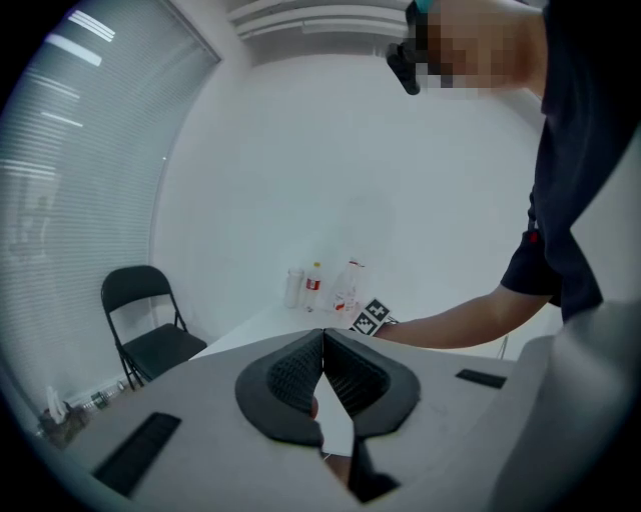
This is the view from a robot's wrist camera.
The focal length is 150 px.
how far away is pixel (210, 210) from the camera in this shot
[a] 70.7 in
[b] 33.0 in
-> b
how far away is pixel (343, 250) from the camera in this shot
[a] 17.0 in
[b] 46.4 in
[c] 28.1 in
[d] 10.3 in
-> c
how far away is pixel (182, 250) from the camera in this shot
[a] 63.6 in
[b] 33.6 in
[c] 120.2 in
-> b
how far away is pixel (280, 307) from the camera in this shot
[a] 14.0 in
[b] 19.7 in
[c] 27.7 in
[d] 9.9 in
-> c
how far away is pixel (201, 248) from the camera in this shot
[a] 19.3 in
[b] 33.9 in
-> b
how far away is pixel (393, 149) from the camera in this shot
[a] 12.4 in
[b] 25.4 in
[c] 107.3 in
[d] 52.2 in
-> b
